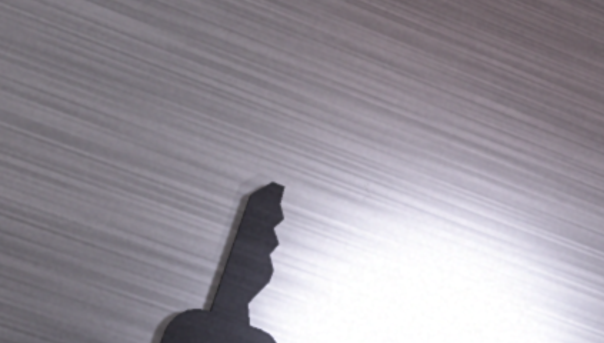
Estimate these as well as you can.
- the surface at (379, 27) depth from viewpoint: 160mm
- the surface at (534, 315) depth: 154mm
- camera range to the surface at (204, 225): 144mm
